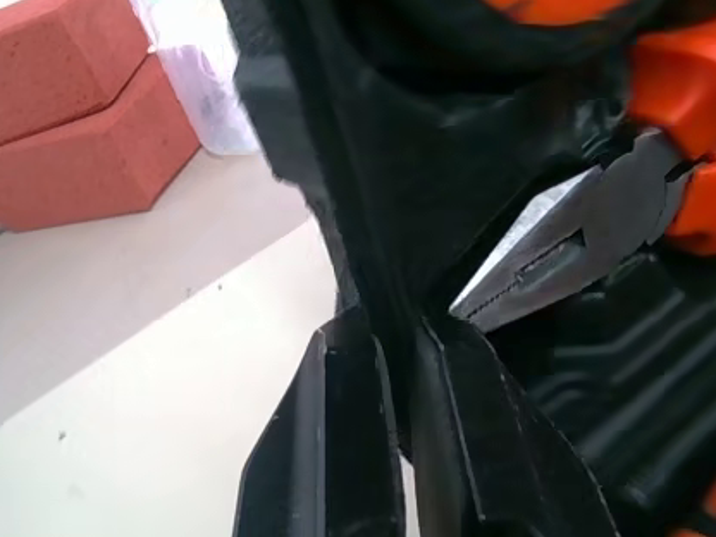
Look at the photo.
Q: Between the spot at pixel (x=124, y=21) and the spot at pixel (x=618, y=181), what's the distance in mm?
A: About 305 millimeters
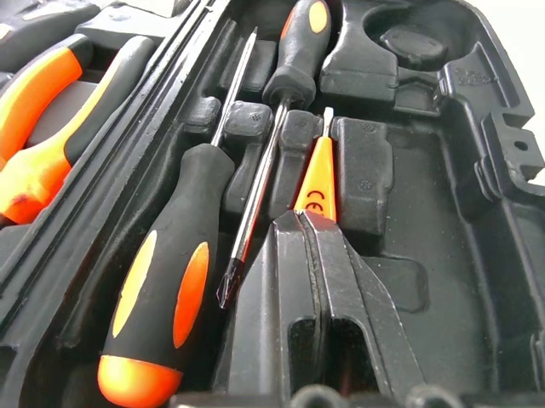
Q: Between the spot at pixel (x=216, y=176) and the spot at pixel (x=195, y=73), what's the distance in mm?
A: About 56 millimeters
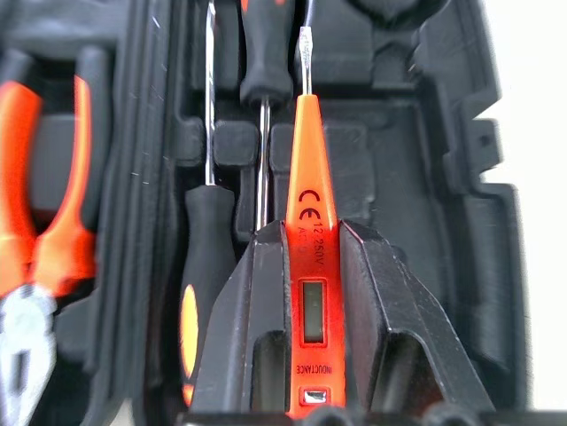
Q: Between the spot at pixel (x=474, y=74) and the spot at pixel (x=16, y=220), what's the distance in mm?
A: About 189 millimeters
